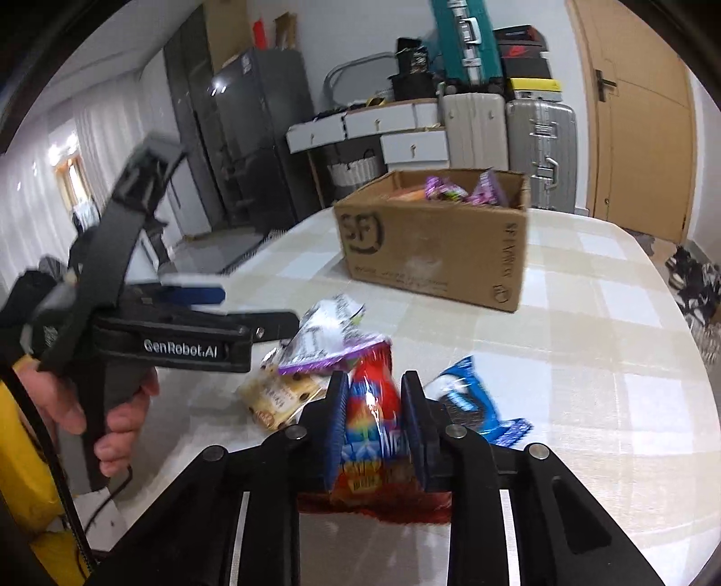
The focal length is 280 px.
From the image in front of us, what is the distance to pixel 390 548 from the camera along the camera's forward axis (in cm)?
12.4

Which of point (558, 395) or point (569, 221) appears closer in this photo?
point (558, 395)

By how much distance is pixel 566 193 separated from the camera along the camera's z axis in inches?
45.14

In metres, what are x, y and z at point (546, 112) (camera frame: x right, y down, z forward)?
(0.893, -1.026, 0.928)

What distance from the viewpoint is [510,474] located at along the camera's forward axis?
0.064 meters

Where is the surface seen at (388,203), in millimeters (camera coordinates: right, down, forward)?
(16, -110, 268)

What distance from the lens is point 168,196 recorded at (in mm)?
2778

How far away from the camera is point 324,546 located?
129 mm

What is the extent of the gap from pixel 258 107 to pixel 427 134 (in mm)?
1359

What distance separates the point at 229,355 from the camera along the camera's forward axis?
0.118m

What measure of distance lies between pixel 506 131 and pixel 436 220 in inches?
55.50

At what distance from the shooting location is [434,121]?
1.285 meters

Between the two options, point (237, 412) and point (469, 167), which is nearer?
point (237, 412)

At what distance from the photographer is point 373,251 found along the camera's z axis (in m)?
0.316

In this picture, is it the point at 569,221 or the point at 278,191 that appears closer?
the point at 569,221

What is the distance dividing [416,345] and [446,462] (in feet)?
0.628

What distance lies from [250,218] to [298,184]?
77.3 cm
